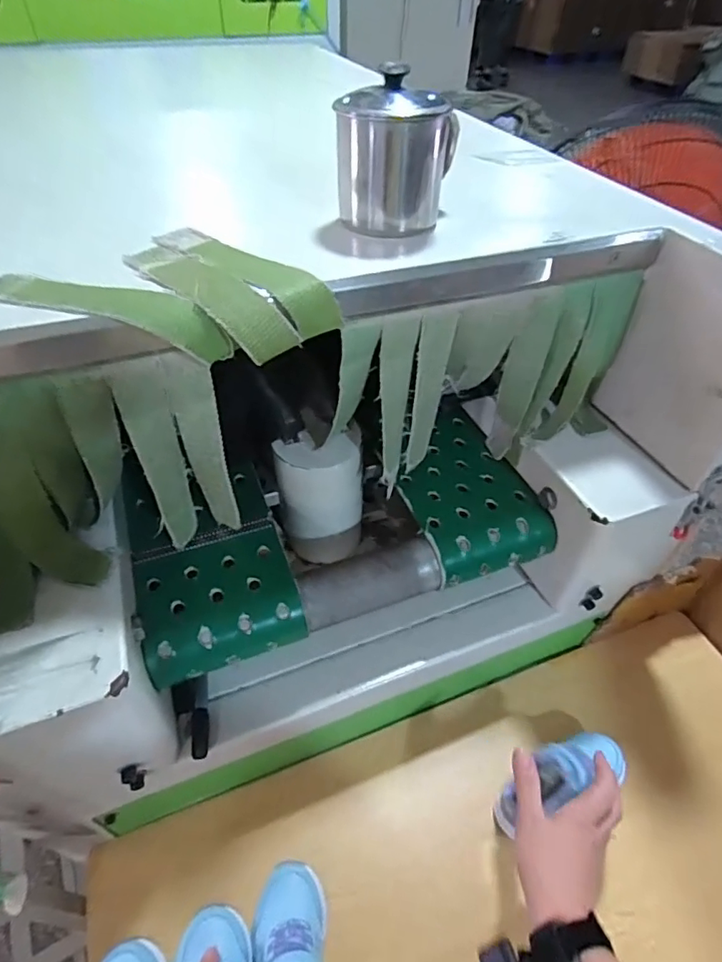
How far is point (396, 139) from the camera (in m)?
0.40
